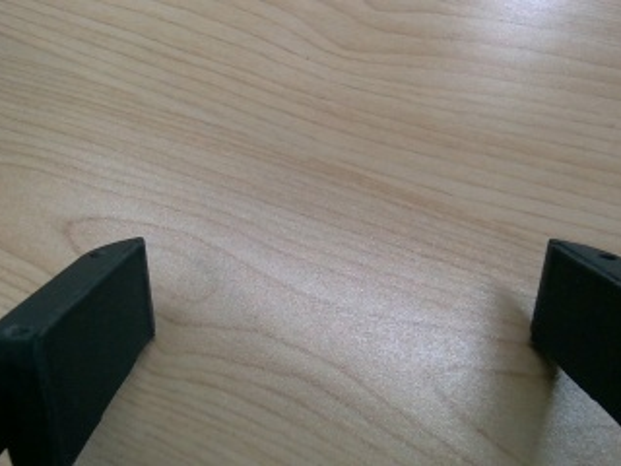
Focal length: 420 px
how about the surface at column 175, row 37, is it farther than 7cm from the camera Yep
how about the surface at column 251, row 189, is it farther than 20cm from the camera Nope
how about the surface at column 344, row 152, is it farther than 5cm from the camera Yep
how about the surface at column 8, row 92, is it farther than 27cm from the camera Nope
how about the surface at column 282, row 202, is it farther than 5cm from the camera Yep
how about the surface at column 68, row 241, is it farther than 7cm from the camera Yep
